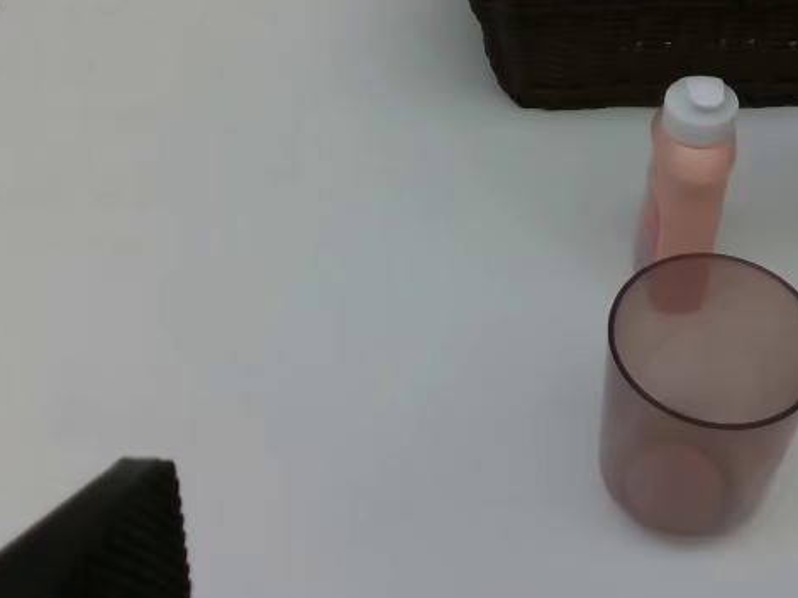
how far left-right is the cup @ <712, 390> relative to the hand
I need it in centimeters. Return JSON. Use signs: + is left.

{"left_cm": -8.5}

Suppose you drive the end effector forward by 20 centimeters. Would you still come up short of the cup @ <712, 390>? Return JSON.

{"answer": true}

